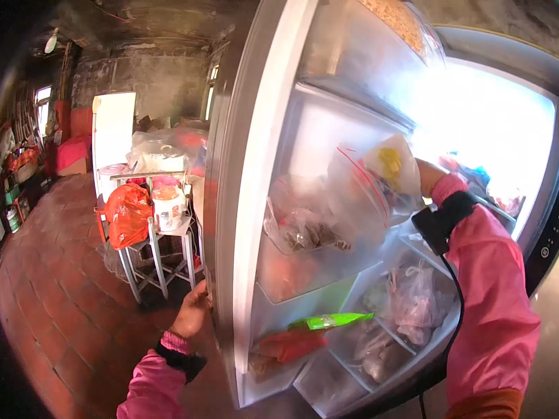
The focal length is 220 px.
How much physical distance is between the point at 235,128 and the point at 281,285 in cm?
19.0

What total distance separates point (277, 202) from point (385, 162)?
0.521 feet

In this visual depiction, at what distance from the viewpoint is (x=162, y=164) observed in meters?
1.708

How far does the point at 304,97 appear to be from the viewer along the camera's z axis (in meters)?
0.242

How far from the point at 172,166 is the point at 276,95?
5.903ft

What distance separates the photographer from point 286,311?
0.478 meters

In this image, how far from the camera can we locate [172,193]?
1.351 meters

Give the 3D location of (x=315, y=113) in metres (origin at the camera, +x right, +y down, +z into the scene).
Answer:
(0.046, -0.132, 0.271)

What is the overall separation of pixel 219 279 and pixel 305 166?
21.4 centimetres

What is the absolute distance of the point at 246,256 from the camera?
264mm

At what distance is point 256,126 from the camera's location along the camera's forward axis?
0.693 ft

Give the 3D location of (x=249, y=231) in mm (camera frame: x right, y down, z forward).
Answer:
(-36, 26, 250)

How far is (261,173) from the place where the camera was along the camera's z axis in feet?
0.709

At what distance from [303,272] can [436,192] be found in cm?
21.2

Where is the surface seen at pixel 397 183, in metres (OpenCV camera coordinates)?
(0.164, -0.037, 0.267)

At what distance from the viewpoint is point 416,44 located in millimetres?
159

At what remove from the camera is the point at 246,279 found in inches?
10.99

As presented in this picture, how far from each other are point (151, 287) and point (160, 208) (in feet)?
5.438
